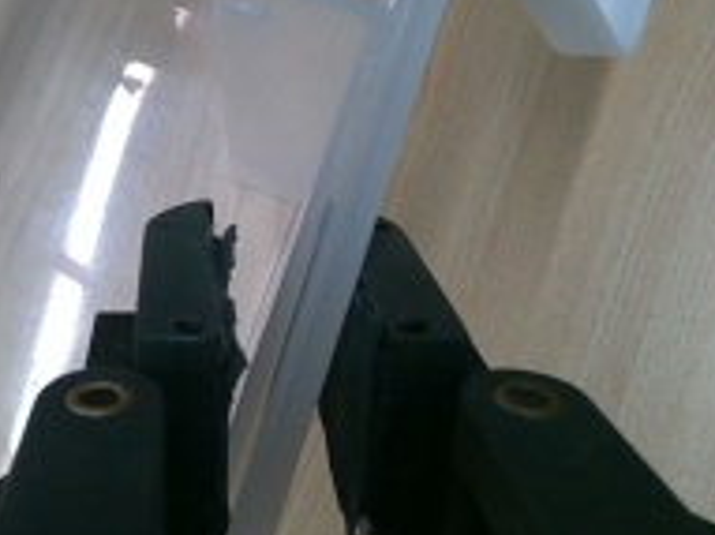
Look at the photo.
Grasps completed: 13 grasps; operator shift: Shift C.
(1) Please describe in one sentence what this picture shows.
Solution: Two black gripper fingers are positioned on either side of the edge of a clear plastic object on a light wood-grain surface, with part of another translucent object at the upper right.
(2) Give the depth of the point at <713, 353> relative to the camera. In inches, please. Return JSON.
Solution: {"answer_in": 7.4}
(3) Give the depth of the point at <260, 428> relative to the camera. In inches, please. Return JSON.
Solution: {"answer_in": 3.3}
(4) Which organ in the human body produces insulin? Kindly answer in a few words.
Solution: The pancreas
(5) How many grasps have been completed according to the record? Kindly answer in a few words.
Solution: 13 grasps
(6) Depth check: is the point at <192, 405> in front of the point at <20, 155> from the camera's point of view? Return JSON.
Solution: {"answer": true}
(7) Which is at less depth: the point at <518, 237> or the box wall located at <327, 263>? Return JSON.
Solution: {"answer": "box wall located at <327, 263>"}
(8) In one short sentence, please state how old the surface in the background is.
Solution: The age of the surface cannot be determined from the photo.
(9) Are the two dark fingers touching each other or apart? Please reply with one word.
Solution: Apart
